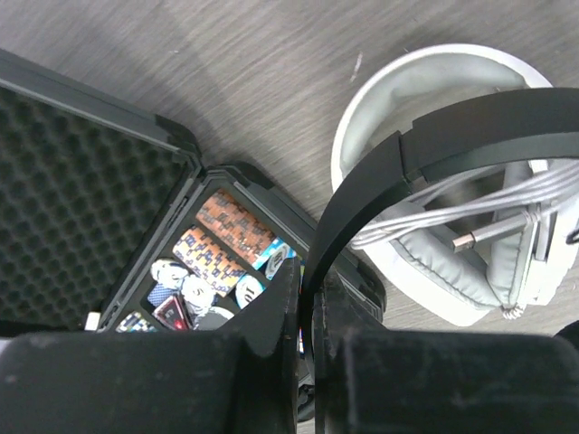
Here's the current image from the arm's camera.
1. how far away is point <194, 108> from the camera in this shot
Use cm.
That's 39.6 cm.
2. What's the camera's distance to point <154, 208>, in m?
Roughly 0.393 m from the viewpoint.
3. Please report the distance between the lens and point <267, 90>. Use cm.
It's roughly 36.3 cm from the lens.
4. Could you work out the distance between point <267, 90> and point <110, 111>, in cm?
About 13.4 cm.
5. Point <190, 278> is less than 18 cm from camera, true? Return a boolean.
False
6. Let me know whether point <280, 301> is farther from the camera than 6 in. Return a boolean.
False
